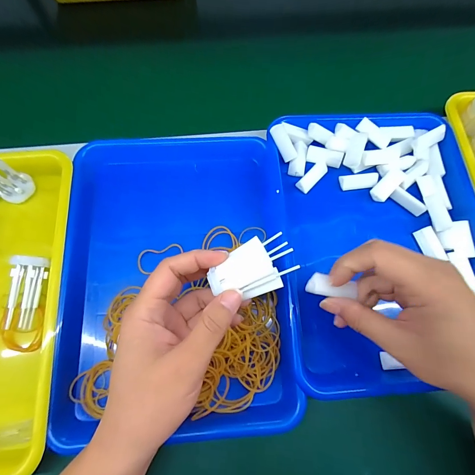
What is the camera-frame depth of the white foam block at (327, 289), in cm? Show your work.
Opposite edges: (307, 281), (357, 292)
Actual size across the view ~ 4.6 cm
Apparent size = sqrt((357 - 307)**2 + (292 - 281)**2) = 51 px
Focal length ~ 290 px
Distance = focal length * actual size / apparent size = 290 * 4.6 / 51 = 26.2 cm
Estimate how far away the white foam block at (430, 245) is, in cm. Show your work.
Opposite edges: (428, 226), (446, 260)
Actual size across the view ~ 4.7 cm
Apparent size = sqrt((446 - 428)**2 + (260 - 226)**2) = 38 px
Distance = focal length * actual size / apparent size = 290 * 4.7 / 38 = 35.9 cm
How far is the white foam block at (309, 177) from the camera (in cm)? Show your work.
Opposite edges: (325, 163), (299, 190)
Actual size across the view ~ 4.8 cm
Apparent size = sqrt((325 - 299)**2 + (190 - 163)**2) = 37 px
Distance = focal length * actual size / apparent size = 290 * 4.8 / 37 = 37.6 cm
